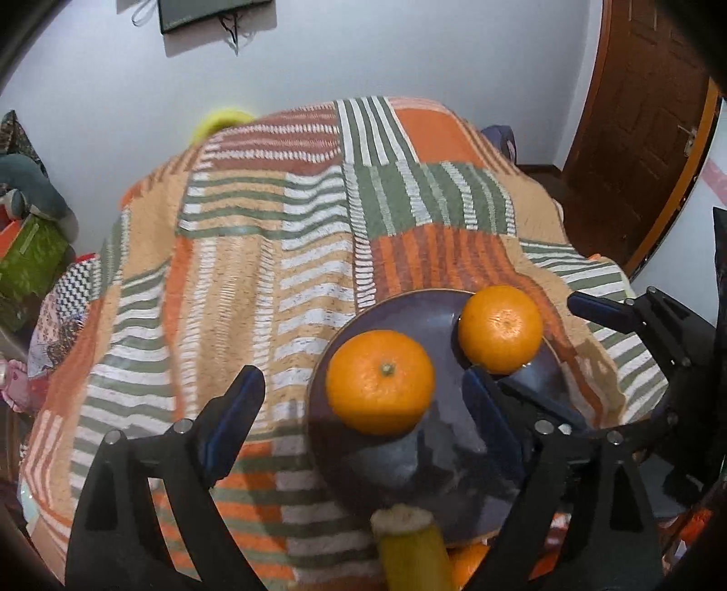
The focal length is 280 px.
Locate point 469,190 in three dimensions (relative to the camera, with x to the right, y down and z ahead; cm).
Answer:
(12.4, -12.2, 30.0)

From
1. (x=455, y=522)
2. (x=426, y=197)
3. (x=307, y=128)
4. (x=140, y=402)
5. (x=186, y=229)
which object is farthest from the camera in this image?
(x=307, y=128)

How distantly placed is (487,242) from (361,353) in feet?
0.716

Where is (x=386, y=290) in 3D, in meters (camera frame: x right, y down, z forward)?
(0.018, -0.002, 0.235)

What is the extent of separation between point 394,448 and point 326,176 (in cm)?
29.1

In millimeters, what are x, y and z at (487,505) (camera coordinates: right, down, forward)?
(79, 137, 128)

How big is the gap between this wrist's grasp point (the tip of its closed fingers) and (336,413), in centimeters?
4.4

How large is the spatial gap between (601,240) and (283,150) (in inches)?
69.71

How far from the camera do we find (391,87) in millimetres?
927

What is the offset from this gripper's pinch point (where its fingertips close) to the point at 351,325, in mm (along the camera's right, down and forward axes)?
(-9, -11, 71)

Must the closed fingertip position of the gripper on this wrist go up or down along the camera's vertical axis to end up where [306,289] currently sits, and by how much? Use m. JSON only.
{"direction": "up", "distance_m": 0.038}

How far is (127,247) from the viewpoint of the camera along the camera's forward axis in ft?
0.857

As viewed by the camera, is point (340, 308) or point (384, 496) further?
point (340, 308)

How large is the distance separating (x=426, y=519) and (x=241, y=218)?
0.292m

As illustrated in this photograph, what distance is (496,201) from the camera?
0.307 metres

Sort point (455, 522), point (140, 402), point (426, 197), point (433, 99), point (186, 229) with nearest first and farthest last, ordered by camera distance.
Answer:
point (455, 522), point (140, 402), point (186, 229), point (426, 197), point (433, 99)

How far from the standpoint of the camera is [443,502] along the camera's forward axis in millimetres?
136

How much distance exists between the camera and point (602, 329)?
0.204m

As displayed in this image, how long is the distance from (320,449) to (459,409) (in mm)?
98

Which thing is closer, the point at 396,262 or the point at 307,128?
the point at 396,262

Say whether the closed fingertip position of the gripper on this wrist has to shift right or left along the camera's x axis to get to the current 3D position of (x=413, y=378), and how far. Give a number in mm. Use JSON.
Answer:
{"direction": "right", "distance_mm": 27}

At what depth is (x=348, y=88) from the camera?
2.903 ft

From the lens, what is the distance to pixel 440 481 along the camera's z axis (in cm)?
14.7

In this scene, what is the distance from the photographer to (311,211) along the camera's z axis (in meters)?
0.290

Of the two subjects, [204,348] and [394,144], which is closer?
[204,348]

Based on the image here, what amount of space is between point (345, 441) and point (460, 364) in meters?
0.099

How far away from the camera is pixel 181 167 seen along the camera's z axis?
0.276 meters
